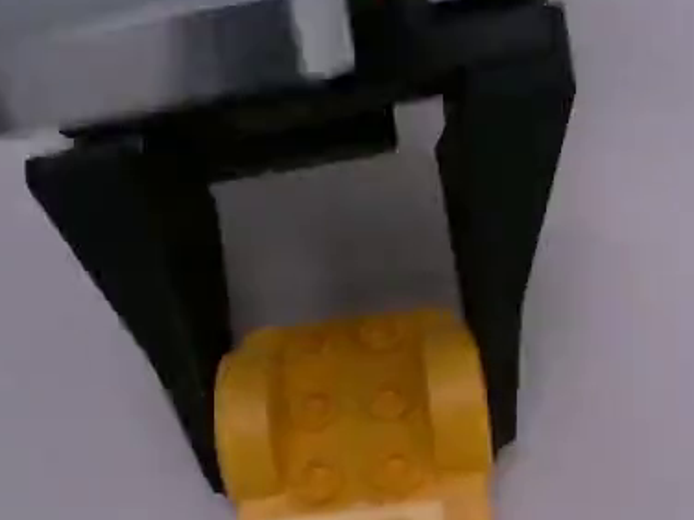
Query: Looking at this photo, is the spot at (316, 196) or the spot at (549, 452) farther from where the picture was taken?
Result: spot at (316, 196)
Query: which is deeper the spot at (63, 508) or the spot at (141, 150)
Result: spot at (63, 508)
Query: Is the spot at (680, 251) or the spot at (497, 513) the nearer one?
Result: spot at (497, 513)
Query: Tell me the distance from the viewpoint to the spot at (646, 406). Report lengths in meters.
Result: 0.172
